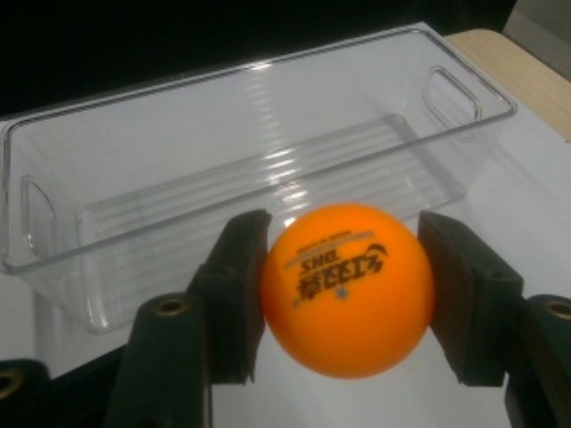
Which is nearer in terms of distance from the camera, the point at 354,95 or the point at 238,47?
the point at 354,95

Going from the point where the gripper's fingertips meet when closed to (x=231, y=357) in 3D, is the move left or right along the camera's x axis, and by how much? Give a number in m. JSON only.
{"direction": "left", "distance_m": 0.024}

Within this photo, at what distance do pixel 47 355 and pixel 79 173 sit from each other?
0.105 meters

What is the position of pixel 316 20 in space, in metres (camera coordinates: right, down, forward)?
(0.106, -0.650, 1.292)

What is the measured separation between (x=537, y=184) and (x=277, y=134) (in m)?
0.190

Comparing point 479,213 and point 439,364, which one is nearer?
point 439,364

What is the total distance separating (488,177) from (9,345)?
0.312 metres

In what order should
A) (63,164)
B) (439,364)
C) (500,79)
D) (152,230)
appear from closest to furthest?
(152,230), (439,364), (63,164), (500,79)

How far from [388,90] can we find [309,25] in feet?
3.762

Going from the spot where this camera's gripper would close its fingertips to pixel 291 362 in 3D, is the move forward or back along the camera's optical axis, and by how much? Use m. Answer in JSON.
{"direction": "forward", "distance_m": 0.088}

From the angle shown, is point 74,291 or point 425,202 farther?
point 425,202

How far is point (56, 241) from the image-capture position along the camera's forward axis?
8.38 inches

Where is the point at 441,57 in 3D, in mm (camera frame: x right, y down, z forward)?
(103, -103, 249)

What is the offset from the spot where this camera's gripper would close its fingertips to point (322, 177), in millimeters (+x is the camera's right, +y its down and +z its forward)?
(2, -26, 68)

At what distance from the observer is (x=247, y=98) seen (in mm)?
249

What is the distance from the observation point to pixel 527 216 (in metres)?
0.249

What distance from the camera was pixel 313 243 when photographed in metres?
0.071

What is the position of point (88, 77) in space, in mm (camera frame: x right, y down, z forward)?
(-589, -410, 1187)

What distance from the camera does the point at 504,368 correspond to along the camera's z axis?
0.222ft

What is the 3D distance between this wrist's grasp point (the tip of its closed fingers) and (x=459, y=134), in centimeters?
12.3

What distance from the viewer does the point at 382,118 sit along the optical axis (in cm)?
30.9

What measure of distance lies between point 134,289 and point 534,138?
1.003ft

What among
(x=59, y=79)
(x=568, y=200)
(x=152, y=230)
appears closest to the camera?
(x=152, y=230)

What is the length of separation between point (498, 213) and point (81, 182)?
27.1 cm

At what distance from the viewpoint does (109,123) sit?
227 millimetres

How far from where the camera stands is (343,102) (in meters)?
0.282

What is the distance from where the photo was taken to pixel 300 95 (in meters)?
0.262
